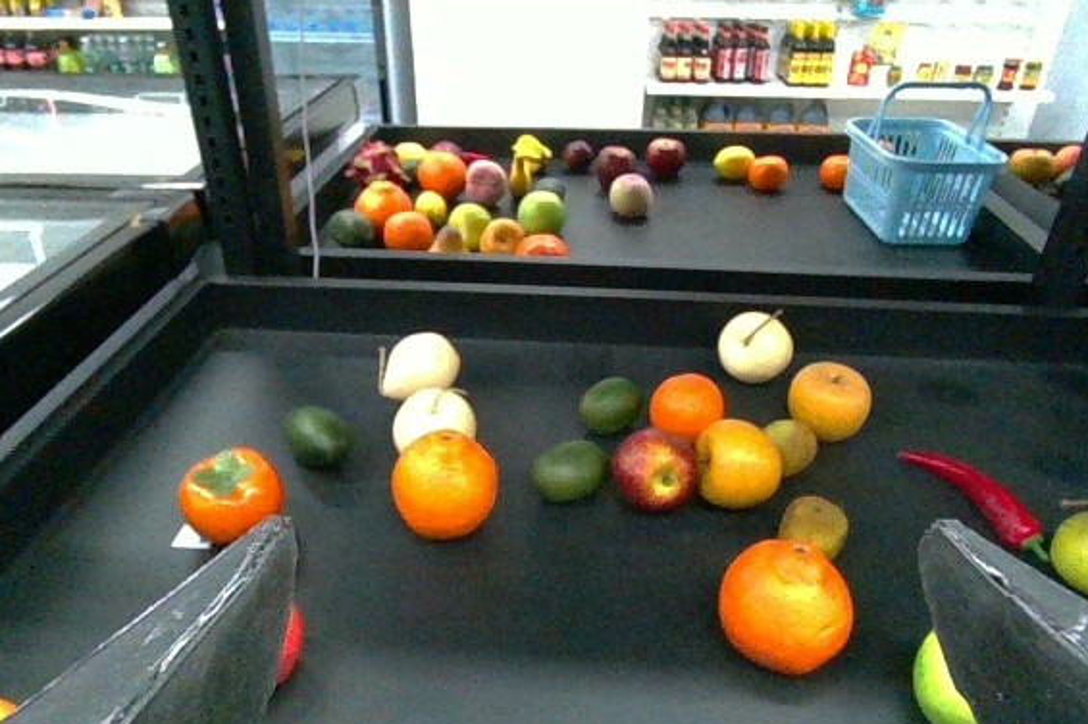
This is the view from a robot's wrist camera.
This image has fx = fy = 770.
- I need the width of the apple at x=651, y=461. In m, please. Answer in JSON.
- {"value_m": 0.080}
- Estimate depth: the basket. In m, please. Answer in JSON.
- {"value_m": 1.451}
